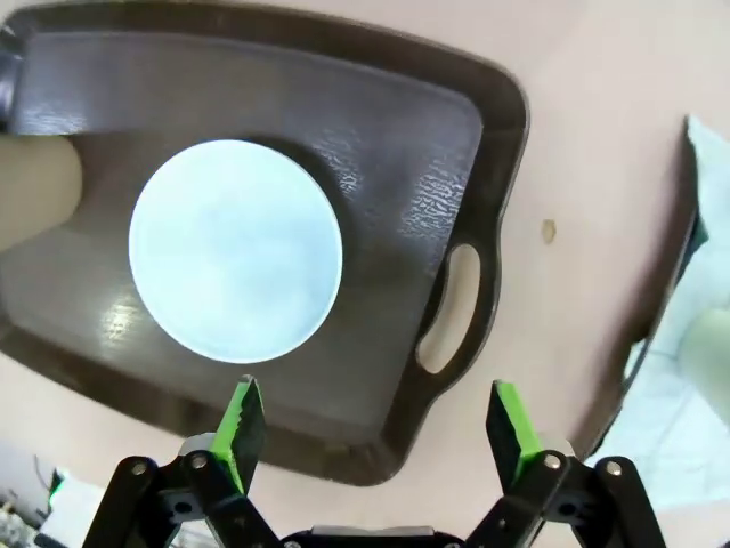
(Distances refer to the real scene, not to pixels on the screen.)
<question>What's the distance between pixel (314, 216) and pixel (95, 104)? No need to be exact.</question>
<answer>19 centimeters</answer>
<question>What's the distance between pixel (99, 435) and pixel (615, 489)? No need to be exact.</question>
<answer>40 centimeters</answer>
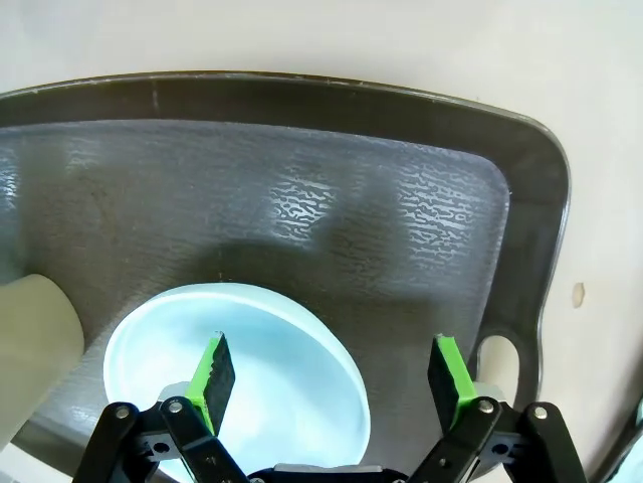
<question>What's the distance between pixel (335, 205) and pixel (60, 446)? No need to be exact.</question>
<answer>30 centimeters</answer>
<question>What's the distance between pixel (223, 19) and pixel (52, 268)? No need to be exact.</question>
<answer>17 centimeters</answer>
